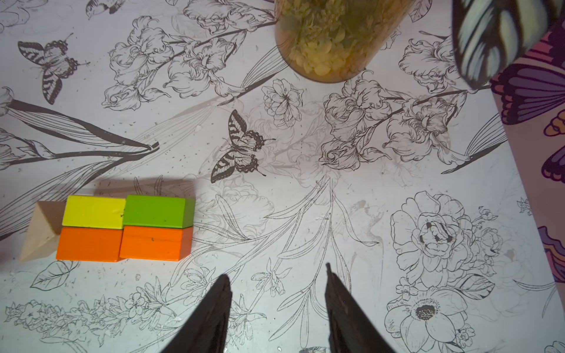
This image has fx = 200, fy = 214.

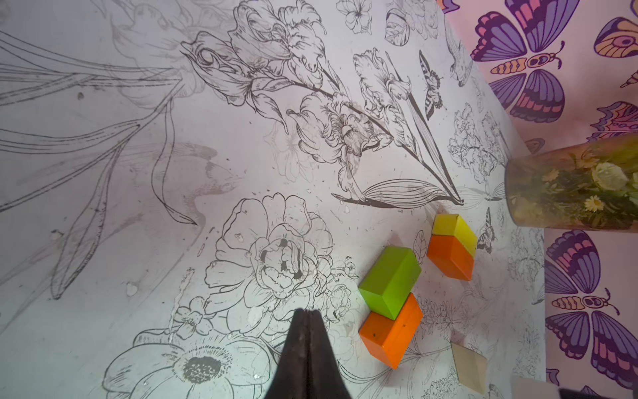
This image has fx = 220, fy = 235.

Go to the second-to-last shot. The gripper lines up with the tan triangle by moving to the left.
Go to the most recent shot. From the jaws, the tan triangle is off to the right as seen in the photo.
